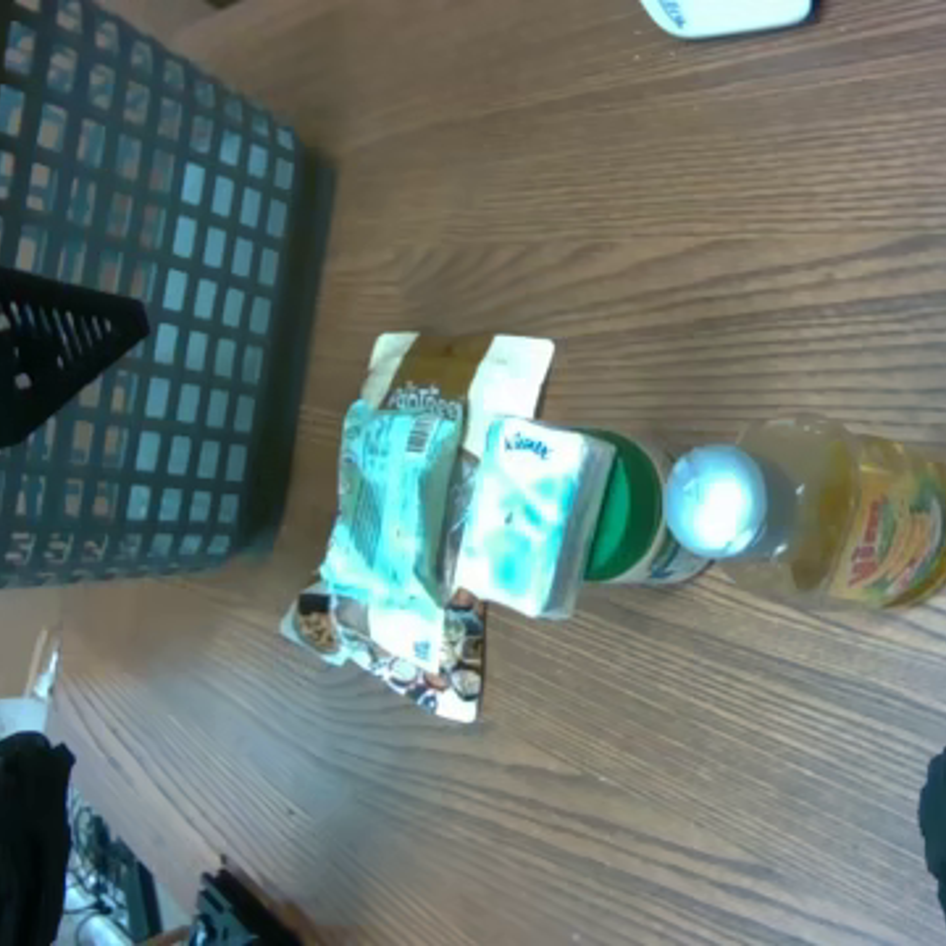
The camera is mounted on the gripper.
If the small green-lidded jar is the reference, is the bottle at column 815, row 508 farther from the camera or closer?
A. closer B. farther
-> A
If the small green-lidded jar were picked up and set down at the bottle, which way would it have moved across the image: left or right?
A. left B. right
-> B
